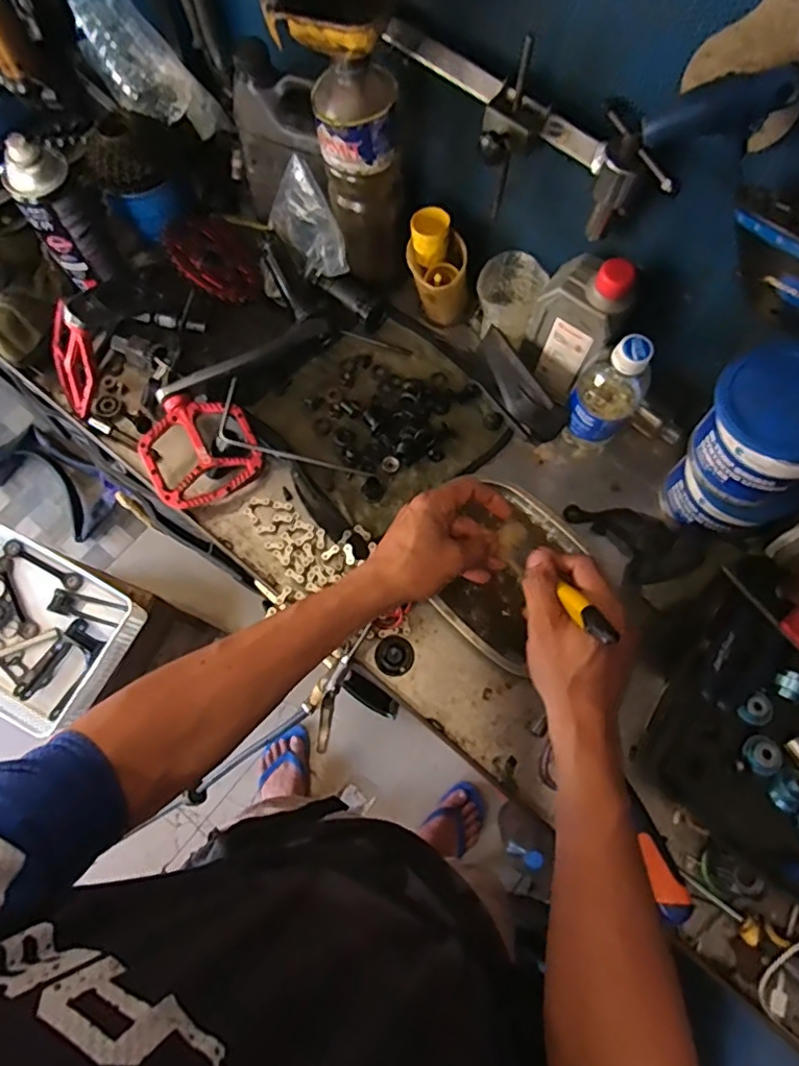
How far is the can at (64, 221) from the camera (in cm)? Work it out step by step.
Edge pixels: (11, 133), (111, 279)
Real span ≈ 18.7 cm
Span in the image = √((111 - 11)² + (279 - 133)²) = 177 px
Focal length ≈ 600 px
Depth = focal length · real span / span in the image = 600 · 18.7 / 177 = 63.4 cm
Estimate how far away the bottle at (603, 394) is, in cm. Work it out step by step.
Edge pixels: (652, 344), (563, 440)
Real span ≈ 13.0 cm
Span in the image = √((652 - 563)² + (440 - 344)²) = 131 px
Depth = focal length · real span / span in the image = 600 · 13.0 / 131 = 59.5 cm
